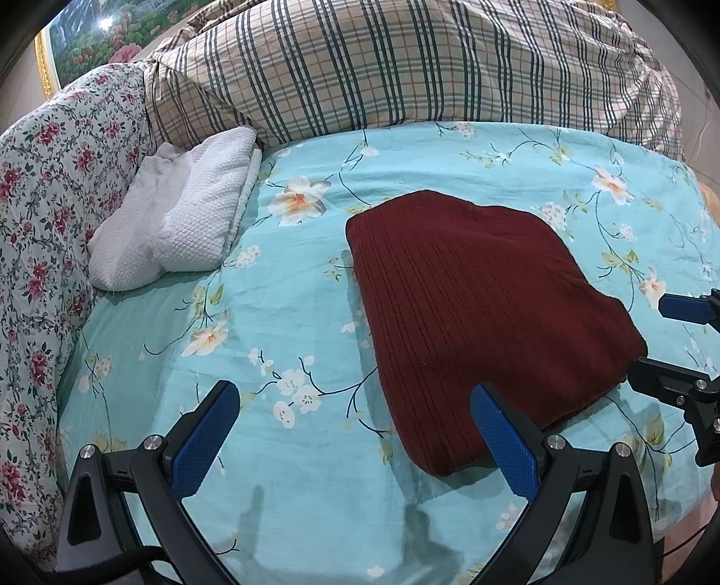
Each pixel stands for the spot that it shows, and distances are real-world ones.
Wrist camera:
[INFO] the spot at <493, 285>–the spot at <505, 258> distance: 3.8 cm
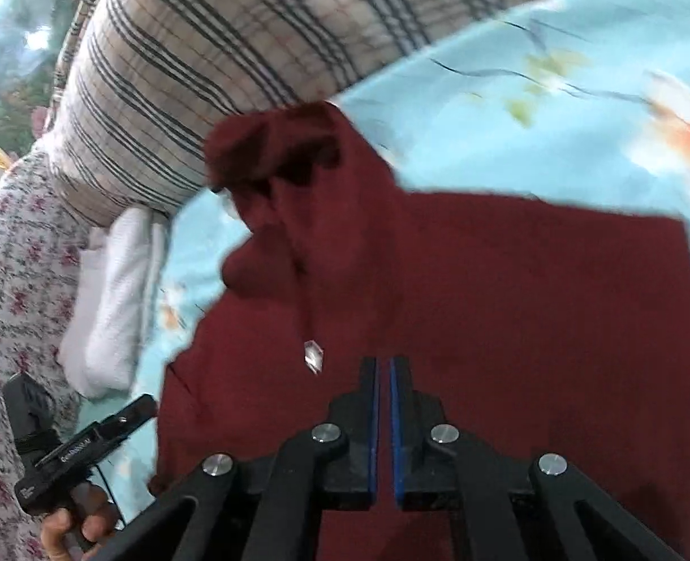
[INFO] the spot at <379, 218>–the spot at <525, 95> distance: 14.5 cm
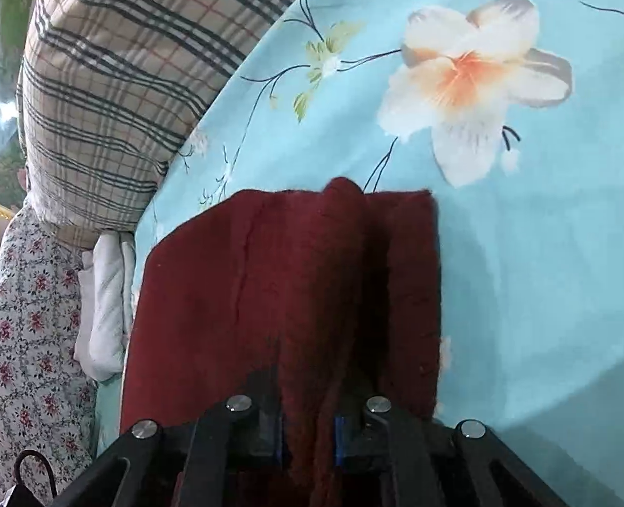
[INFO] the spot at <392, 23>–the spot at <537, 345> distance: 18.6 cm
